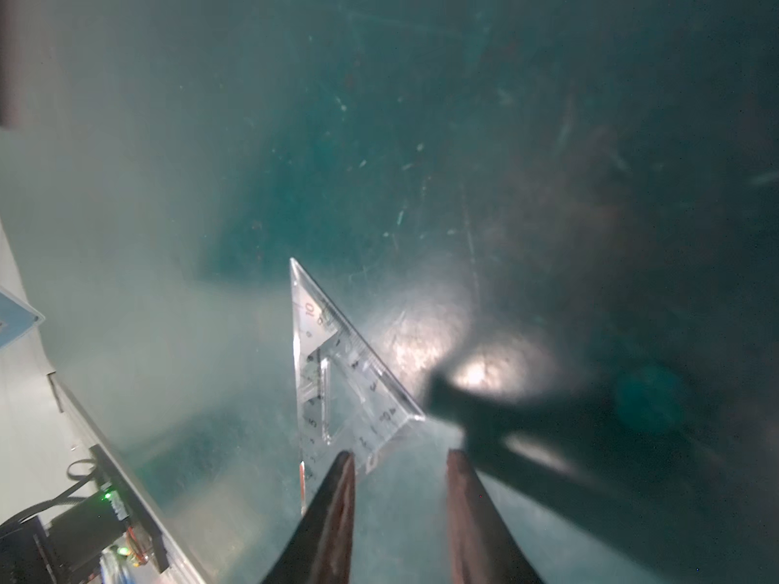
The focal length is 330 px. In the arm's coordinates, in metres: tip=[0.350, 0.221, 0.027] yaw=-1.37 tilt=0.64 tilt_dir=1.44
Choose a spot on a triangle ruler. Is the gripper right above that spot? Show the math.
Triangle ruler: pixel (361, 390)
Spot straight below the gripper: (423, 437)
Error right in the image ~ -0.026 m
Error up in the image ~ 0.007 m
Image right, in the arm's axes = (cos(yaw), sin(yaw)) = (cos(-1.37), sin(-1.37)) = (0.199, -0.980)
Image up, in the arm's axes = (-sin(yaw), cos(yaw)) = (0.980, 0.199)
Move = error right * image right + error up * image up = -0.026 * (0.199, -0.980) + 0.007 * (0.980, 0.199) = (0.002, 0.027) m
Goal = tip + move = (0.350, 0.221) + (0.002, 0.027) = (0.352, 0.248) m
Length of the move = sqrt(0.002**2 + 0.027**2) = 0.027 m
Lined up (within 0.02 m)? 0.027 >= 0.02, so no
